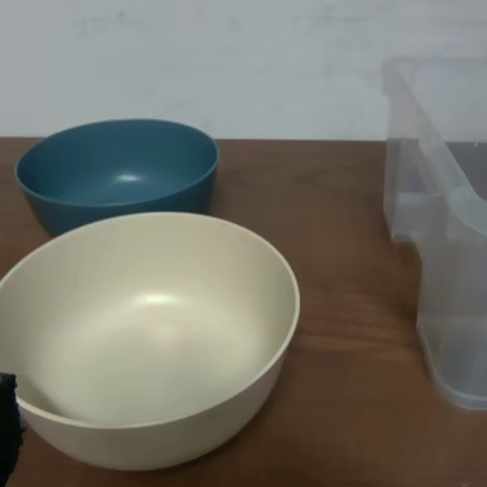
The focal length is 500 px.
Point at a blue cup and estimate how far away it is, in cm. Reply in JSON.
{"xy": [127, 166], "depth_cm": 48.2}
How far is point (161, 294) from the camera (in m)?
0.340
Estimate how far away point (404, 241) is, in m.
0.420
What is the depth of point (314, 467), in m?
0.253
